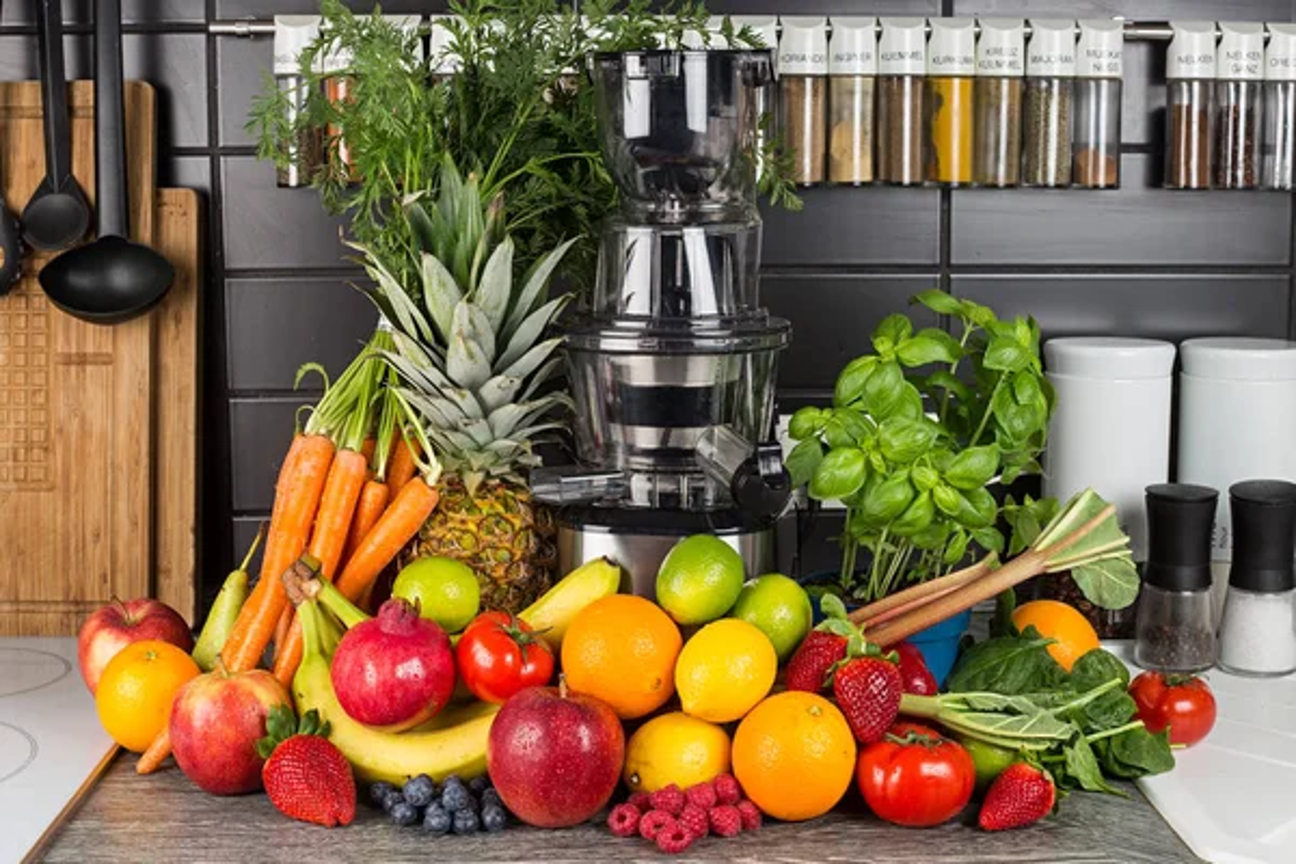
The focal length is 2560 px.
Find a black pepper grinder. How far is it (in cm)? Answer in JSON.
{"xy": [1176, 579], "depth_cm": 184.1}
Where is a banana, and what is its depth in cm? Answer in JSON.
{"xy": [389, 748], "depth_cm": 158.6}
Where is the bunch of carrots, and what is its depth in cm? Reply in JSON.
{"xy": [335, 508], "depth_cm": 174.3}
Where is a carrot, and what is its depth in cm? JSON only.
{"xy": [279, 551], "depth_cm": 174.7}
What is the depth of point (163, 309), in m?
2.033
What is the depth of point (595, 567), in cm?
167.2
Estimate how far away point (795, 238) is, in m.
2.075
